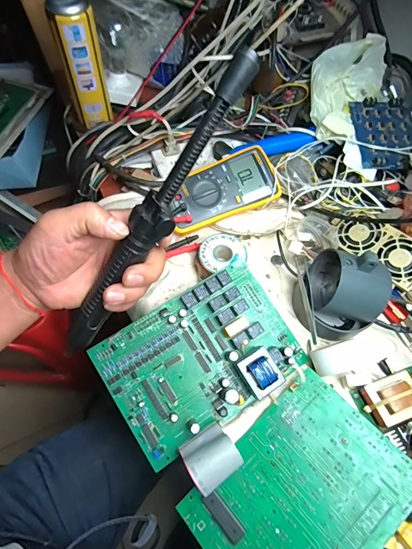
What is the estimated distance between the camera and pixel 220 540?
1.134 ft

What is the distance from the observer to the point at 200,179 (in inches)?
19.58

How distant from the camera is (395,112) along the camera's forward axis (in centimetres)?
54.2

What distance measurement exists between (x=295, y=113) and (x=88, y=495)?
0.706 metres

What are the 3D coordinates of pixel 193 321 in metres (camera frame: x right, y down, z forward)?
(-0.016, 0.059, 0.420)

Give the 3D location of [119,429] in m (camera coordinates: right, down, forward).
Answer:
(-0.131, 0.234, 0.504)

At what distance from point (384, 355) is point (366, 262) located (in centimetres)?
15.1

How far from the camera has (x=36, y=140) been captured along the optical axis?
2.519 ft

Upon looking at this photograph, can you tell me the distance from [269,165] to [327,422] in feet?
1.193

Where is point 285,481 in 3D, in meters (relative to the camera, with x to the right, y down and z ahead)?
(0.086, 0.223, 0.359)

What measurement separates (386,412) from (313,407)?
8.7cm

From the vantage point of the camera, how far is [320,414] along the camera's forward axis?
15.02 inches

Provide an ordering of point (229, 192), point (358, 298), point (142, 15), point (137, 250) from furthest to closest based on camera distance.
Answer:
1. point (142, 15)
2. point (229, 192)
3. point (358, 298)
4. point (137, 250)

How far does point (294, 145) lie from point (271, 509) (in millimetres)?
516

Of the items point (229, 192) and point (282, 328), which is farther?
point (229, 192)

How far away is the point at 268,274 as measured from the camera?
49.4 cm

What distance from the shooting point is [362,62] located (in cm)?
53.2

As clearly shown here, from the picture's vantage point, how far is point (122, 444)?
497 mm

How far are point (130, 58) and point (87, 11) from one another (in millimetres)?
166

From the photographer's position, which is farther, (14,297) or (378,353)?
(378,353)

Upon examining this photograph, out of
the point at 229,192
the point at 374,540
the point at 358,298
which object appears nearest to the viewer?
the point at 374,540

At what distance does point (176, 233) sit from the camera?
0.493 meters

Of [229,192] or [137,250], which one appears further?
[229,192]
